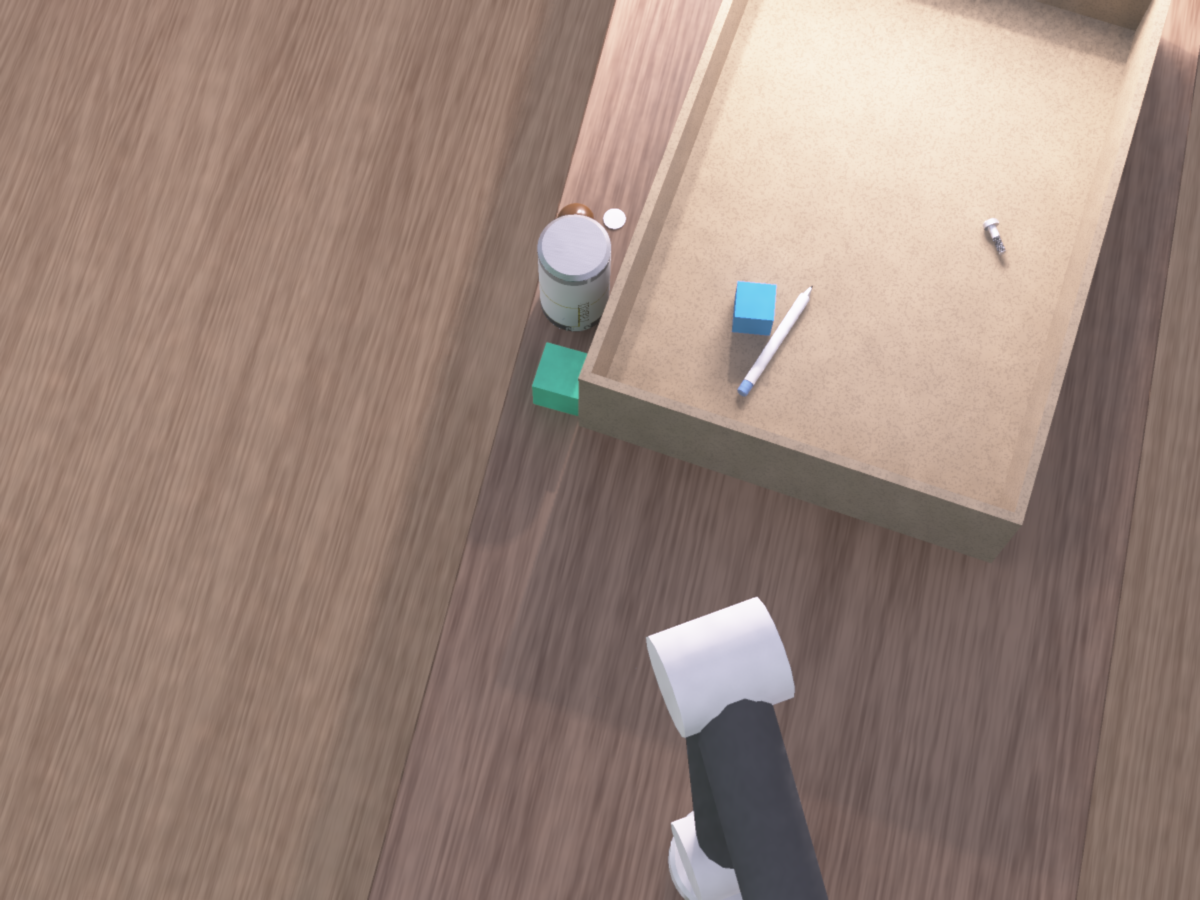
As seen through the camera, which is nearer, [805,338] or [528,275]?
[805,338]

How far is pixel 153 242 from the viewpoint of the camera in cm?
267.2

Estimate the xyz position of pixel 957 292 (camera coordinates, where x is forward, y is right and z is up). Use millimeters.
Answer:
(1698, 344, 152)

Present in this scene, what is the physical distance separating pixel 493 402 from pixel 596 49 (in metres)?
0.616

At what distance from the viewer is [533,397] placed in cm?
164.4

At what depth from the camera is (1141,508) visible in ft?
8.353

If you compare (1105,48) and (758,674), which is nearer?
(758,674)

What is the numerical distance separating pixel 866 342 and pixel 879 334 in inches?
0.60

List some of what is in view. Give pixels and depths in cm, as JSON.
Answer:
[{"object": "can", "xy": [574, 272], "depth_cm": 157.1}, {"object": "bolt", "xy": [994, 234], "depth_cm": 170.7}]

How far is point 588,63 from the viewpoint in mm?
2781

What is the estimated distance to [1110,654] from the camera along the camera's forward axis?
1.585 meters

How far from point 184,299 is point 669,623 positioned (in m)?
1.311

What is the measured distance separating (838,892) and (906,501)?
0.342 meters

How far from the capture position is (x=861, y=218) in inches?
67.85

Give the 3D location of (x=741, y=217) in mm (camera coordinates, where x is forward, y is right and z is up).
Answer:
(1723, 138, 227)

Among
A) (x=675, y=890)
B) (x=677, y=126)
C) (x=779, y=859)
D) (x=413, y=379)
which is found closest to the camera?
(x=779, y=859)

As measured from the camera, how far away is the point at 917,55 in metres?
1.784

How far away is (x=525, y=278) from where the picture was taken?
2658 millimetres
